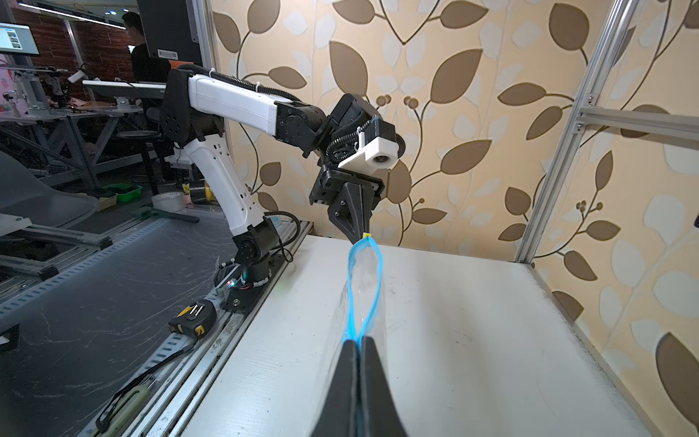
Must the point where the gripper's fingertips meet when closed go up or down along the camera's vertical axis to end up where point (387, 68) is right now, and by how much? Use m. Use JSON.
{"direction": "up", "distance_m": 0.421}

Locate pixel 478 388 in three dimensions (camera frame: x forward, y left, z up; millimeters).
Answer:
(426, -207, -289)

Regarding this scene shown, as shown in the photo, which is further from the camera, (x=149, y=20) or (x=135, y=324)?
(x=149, y=20)

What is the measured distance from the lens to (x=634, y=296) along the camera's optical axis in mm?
466

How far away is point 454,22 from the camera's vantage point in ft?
2.023

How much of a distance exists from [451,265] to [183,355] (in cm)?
67.0

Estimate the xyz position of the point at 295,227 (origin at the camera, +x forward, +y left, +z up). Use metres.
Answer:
(0.858, 0.221, -0.051)

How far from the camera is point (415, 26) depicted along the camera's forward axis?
24.81 inches

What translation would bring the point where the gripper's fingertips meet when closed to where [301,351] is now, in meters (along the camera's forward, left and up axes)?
(0.372, 0.107, -0.199)

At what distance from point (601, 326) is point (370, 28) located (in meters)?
0.851

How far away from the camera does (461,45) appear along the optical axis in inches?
24.91

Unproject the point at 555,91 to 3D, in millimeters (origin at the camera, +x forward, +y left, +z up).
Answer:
(643, -517, 295)

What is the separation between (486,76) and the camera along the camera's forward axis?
2.135 feet

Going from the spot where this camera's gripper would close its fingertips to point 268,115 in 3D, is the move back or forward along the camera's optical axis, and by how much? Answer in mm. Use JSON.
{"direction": "forward", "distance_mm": 300}

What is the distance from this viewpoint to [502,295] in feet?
2.095

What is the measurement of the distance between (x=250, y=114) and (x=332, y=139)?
0.501 ft

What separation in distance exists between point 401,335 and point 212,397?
34.5cm

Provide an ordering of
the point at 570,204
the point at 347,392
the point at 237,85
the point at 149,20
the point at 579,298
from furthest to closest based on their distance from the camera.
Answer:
the point at 149,20
the point at 570,204
the point at 579,298
the point at 237,85
the point at 347,392

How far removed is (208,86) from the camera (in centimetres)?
40.4

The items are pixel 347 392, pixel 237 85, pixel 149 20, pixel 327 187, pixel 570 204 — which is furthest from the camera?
pixel 149 20

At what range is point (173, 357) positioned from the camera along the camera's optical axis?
428 mm

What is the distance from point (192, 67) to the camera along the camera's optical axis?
420 mm

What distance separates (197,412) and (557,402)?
0.583 m

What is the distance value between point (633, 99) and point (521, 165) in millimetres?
250

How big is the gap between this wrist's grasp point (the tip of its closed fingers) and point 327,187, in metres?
0.253

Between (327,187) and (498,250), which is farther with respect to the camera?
(498,250)

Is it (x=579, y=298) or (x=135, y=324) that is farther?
(x=579, y=298)
